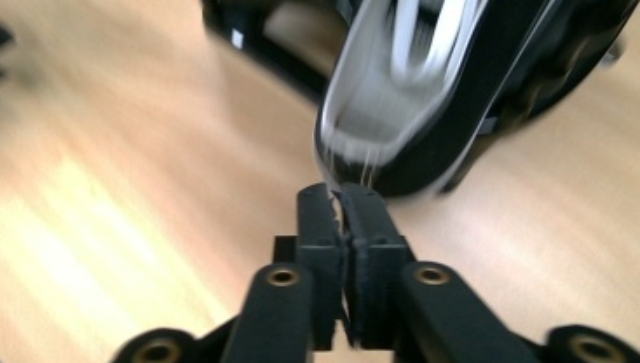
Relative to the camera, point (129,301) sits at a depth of 27.3 cm.
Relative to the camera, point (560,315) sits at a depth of 27.5 cm.
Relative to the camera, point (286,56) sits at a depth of 33.6 cm.
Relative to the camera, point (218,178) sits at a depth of 30.5 cm.
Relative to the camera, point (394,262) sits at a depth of 7.6 cm.
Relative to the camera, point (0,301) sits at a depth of 27.2 cm.
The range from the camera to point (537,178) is 30.7 cm.
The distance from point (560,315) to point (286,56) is 29.4 cm.
